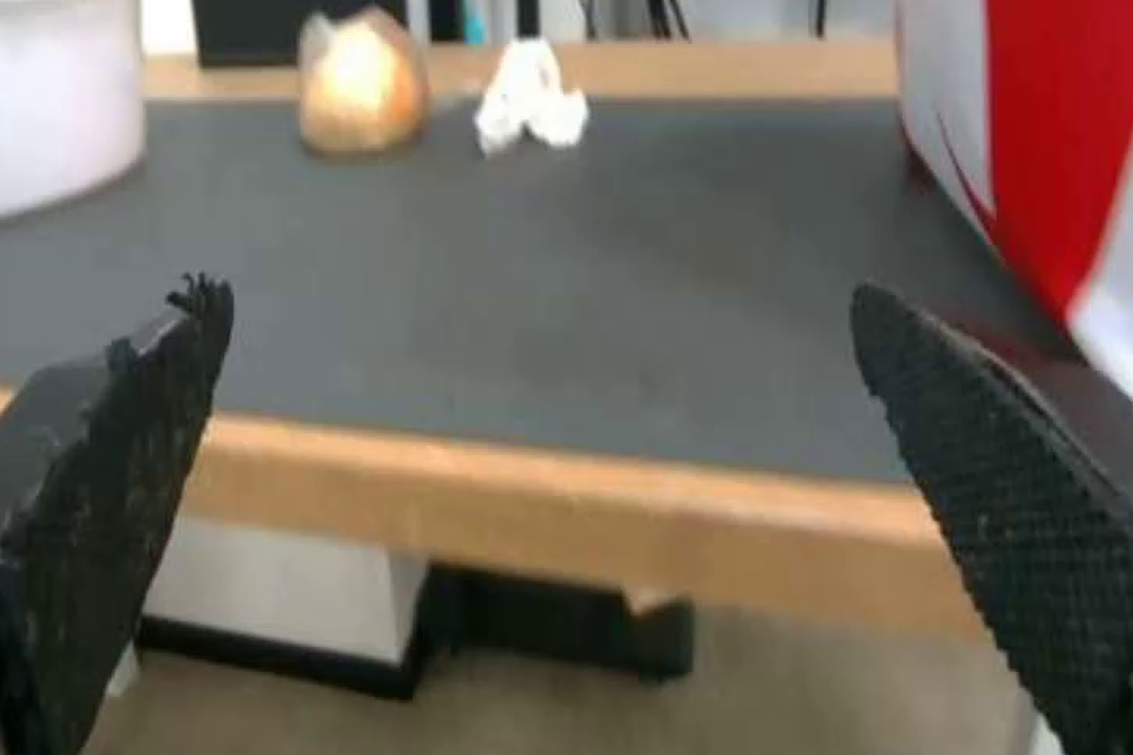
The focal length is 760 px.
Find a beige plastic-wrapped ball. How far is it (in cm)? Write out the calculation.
Position in the image: (364, 93)
Edge pixels: (302, 82), (426, 82)
Span in pixels = 426 - 302 = 124 px
Physical span ≈ 7.9 cm
Distance from the camera = focal length × physical span / span in pixels = 760 × 7.9 / 124 = 48.4 cm
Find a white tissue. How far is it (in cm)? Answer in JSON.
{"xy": [521, 101], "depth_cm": 48.8}
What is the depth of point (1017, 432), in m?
0.088
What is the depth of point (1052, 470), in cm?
8.2
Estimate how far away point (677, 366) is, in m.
0.256
